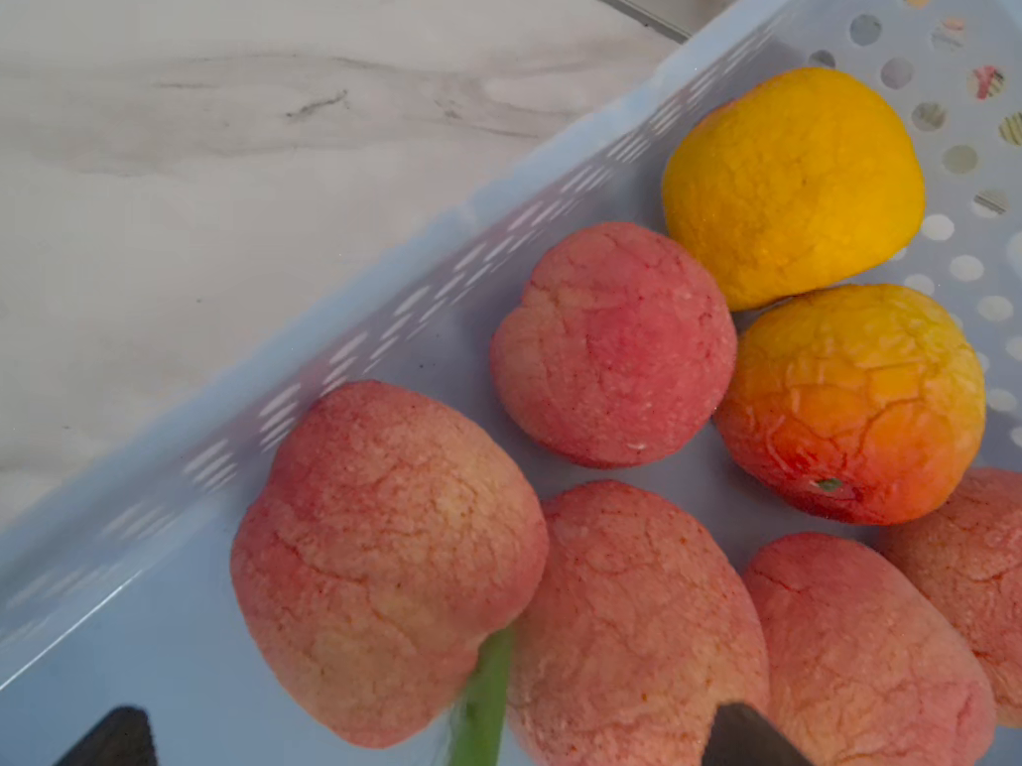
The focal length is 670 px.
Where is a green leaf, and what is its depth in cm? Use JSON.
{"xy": [485, 695], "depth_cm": 12.9}
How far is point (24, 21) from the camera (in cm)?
18.0
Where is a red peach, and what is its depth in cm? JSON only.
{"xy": [393, 534], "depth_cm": 11.8}
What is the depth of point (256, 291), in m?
0.18
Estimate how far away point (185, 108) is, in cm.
18.7
